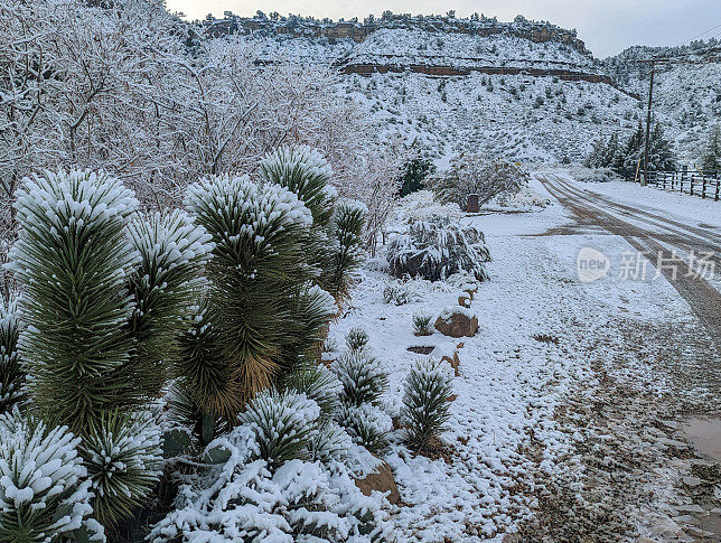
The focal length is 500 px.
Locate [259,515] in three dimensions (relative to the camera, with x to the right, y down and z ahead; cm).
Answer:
(-38, 93, 193)

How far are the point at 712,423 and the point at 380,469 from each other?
10.2ft

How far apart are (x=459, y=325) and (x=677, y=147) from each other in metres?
60.3

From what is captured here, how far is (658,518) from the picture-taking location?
3016 millimetres

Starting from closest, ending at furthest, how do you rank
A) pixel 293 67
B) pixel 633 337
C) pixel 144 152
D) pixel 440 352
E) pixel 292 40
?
pixel 144 152, pixel 440 352, pixel 633 337, pixel 293 67, pixel 292 40

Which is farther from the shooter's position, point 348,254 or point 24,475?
point 348,254

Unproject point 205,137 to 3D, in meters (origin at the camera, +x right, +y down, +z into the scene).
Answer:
(-1.47, -1.28, 4.78)

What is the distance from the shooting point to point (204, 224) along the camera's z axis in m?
2.02

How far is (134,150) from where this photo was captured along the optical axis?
166 inches

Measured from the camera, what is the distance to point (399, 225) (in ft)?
41.9

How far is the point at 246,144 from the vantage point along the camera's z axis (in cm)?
538

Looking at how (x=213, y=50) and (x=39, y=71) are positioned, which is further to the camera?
(x=213, y=50)

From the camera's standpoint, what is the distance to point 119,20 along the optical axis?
396cm

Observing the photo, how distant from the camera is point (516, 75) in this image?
75.6 m

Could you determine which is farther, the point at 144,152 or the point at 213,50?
the point at 213,50

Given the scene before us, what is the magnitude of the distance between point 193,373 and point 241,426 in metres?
0.33

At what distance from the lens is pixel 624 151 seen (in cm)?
4148

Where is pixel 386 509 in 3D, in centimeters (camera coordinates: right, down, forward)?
(16, 139, 292)

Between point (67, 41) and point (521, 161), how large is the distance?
54.3 meters

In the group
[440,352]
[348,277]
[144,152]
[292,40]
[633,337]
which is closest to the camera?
[348,277]

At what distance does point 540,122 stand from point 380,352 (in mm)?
66133

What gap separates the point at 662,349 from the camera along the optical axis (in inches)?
232

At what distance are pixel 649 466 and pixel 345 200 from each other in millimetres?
2944
